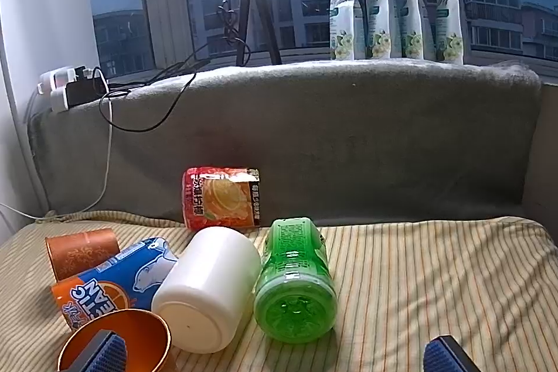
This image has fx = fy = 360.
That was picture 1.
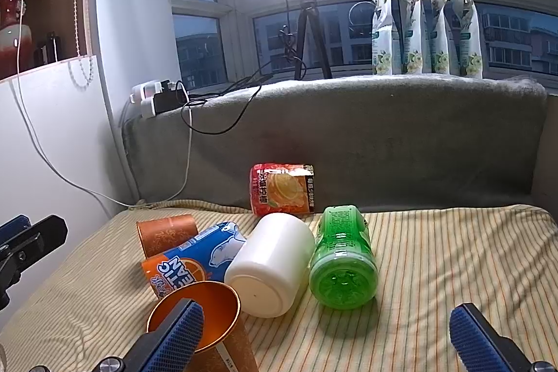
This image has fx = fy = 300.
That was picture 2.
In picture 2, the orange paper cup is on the left.
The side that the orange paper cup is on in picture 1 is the left.
